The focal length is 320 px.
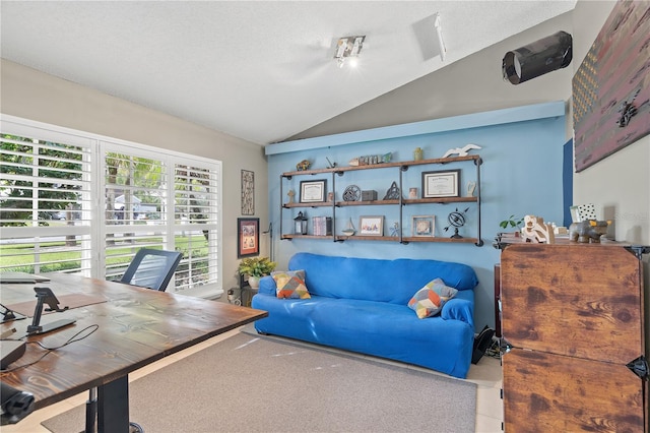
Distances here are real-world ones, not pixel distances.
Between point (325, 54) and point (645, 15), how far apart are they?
228cm

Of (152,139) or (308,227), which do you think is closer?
(152,139)

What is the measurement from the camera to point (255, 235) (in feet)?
15.2

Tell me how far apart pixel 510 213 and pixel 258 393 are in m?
2.93

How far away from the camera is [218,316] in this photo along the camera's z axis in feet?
4.44

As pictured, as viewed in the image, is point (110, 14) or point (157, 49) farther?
point (157, 49)

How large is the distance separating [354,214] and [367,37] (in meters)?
2.05

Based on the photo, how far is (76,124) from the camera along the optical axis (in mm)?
2699

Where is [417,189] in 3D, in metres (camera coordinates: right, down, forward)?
(1.08, -0.31, 3.75)

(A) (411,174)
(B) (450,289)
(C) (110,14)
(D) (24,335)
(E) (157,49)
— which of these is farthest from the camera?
(A) (411,174)

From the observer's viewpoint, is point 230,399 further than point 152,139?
No

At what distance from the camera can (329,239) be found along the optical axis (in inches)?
170

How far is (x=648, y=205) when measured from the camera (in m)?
1.26

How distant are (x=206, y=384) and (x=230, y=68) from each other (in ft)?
8.78

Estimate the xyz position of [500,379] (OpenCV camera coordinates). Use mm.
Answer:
(1405, 1307, 2584)

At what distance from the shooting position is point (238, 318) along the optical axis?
1339 millimetres

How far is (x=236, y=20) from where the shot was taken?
2.40m

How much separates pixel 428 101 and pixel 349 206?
5.17 feet

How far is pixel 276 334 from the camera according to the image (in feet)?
11.6

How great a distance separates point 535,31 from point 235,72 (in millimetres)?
3072

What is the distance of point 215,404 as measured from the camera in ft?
7.32

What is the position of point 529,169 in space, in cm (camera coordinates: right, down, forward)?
(209, -48, 330)

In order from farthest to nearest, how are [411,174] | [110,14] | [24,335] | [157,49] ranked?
[411,174], [157,49], [110,14], [24,335]
